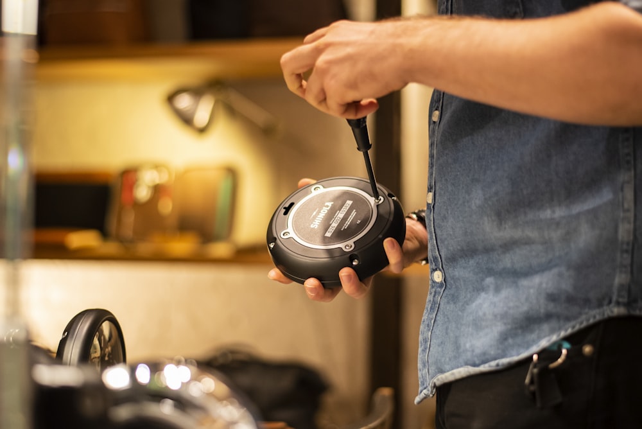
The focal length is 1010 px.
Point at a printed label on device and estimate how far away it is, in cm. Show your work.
Pixel: (332, 217)
Edge pixels: (292, 226), (372, 207)
Span in the image = √((372 − 292)² + (226 − 207)²) = 82 px
True span ≈ 7.6 cm
Distance from the camera = focal length × true span ÷ span in the image = 1010 × 7.6 ÷ 82 = 93.6 cm
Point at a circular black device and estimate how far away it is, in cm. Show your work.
Pixel: (334, 230)
Edge pixels: (268, 248), (402, 210)
Span in the image = √((402 − 268)² + (248 − 210)²) = 139 px
True span ≈ 12.7 cm
Distance from the camera = focal length × true span ÷ span in the image = 1010 × 12.7 ÷ 139 = 92.3 cm
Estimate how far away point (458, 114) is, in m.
0.885
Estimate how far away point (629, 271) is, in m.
0.788
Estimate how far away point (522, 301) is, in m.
0.816
